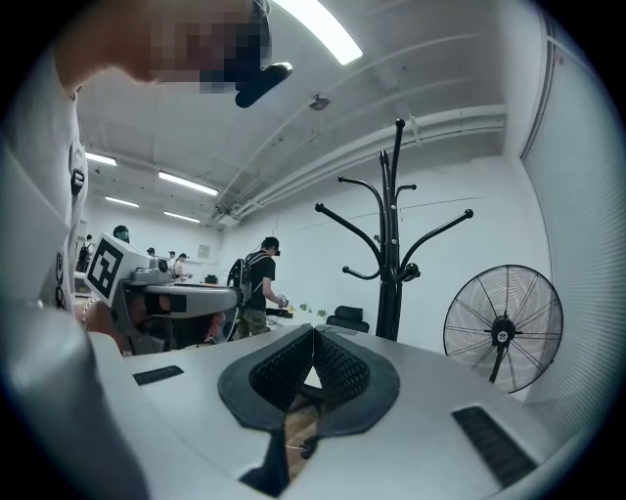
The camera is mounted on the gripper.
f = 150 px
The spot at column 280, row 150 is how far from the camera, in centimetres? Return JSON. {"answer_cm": 249.0}
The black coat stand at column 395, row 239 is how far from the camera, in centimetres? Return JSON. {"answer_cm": 32.8}
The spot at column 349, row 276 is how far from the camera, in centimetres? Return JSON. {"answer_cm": 180.6}
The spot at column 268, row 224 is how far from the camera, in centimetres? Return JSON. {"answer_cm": 343.0}
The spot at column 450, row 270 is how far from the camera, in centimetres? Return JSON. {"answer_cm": 106.9}
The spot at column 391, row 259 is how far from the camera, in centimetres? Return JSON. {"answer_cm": 32.2}
